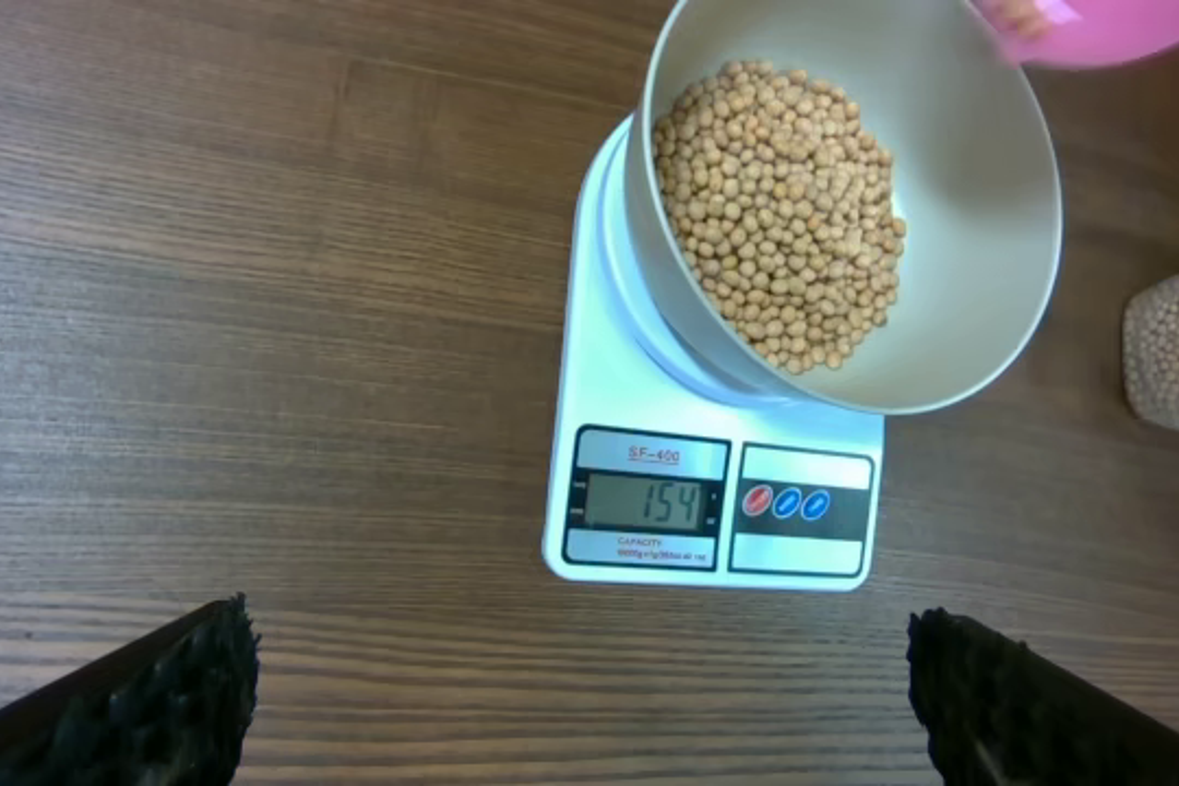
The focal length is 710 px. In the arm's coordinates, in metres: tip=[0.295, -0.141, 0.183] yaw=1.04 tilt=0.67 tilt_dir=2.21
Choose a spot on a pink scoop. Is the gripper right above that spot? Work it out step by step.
Pink scoop: pixel (1110, 31)
Where the gripper would land: (453, 550)
Gap right in the picture ≈ 0.152 m
Gap up in the picture ≈ 0.145 m
Picture right, in the arm's axes = (cos(yaw), sin(yaw)) = (cos(1.04), sin(1.04)) = (0.506, 0.862)
Picture up, in the arm's axes = (-sin(yaw), cos(yaw)) = (-0.862, 0.506)
Move = gap right * picture right + gap up * picture up = 0.152 * (0.506, 0.862) + 0.145 * (-0.862, 0.506) = (-0.048, 0.204) m
Goal = tip + move = (0.295, -0.141) + (-0.048, 0.204) = (0.247, 0.063) m
Distance to move = sqrt((-0.048)^2 + 0.204^2) = 0.210 m
Lined up (within 0.02 m)? 0.210 >= 0.02, so no
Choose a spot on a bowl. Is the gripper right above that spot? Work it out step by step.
Bowl: pixel (907, 51)
Where the gripper would land: (453, 550)
Gap right in the picture ≈ 0.160 m
Gap up in the picture ≈ 0.196 m
Picture right, in the arm's axes = (cos(yaw), sin(yaw)) = (cos(1.04), sin(1.04)) = (0.506, 0.862)
Picture up, in the arm's axes = (-sin(yaw), cos(yaw)) = (-0.862, 0.506)
Move = gap right * picture right + gap up * picture up = 0.160 * (0.506, 0.862) + 0.196 * (-0.862, 0.506) = (-0.088, 0.237) m
Goal = tip + move = (0.295, -0.141) + (-0.088, 0.237) = (0.207, 0.096) m
Distance to move = sqrt((-0.088)^2 + 0.237^2) = 0.253 m
Lined up (within 0.02 m)? 0.253 >= 0.02, so no
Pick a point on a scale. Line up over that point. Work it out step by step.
Scale: pixel (712, 472)
Where the gripper would land: (453, 550)
Gap right in the picture ≈ 0.104 m
Gap up in the picture ≈ 0.033 m
Picture right, in the arm's axes = (cos(yaw), sin(yaw)) = (cos(1.04), sin(1.04)) = (0.506, 0.862)
Picture up, in the arm's axes = (-sin(yaw), cos(yaw)) = (-0.862, 0.506)
Move = gap right * picture right + gap up * picture up = 0.104 * (0.506, 0.862) + 0.033 * (-0.862, 0.506) = (0.024, 0.106) m
Goal = tip + move = (0.295, -0.141) + (0.024, 0.106) = (0.319, -0.035) m
Distance to move = sqrt(0.024^2 + 0.106^2) = 0.109 m
Lined up before the move (within 0.02 m)? 0.109 >= 0.02, so no
